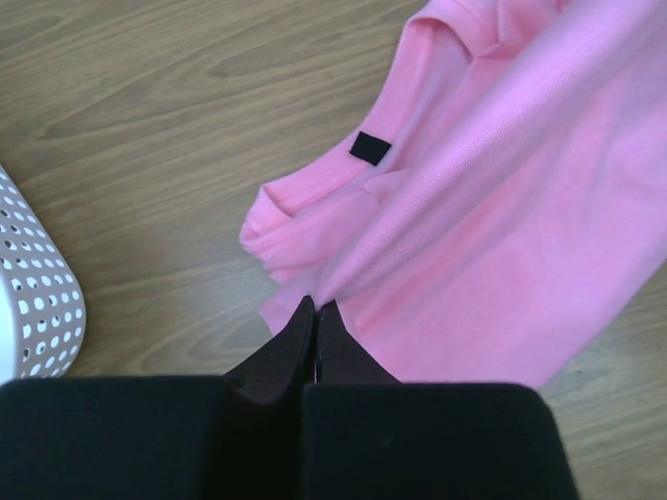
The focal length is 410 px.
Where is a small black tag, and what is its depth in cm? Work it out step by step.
Position in the image: (369, 148)
Edges: (354, 141), (384, 155)
Size in pixels = sqrt((384 - 354)^2 + (155 - 141)^2) = 33 px
True size: about 2.0 cm
Distance from the camera = focal length * true size / size in pixels = 410 * 2.0 / 33 = 24.8 cm
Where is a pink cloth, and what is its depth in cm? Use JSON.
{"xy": [475, 255], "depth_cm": 21.7}
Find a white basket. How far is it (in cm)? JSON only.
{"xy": [43, 307], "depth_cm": 20.5}
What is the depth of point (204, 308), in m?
0.261
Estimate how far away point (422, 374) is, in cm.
22.6
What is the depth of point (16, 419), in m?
0.032
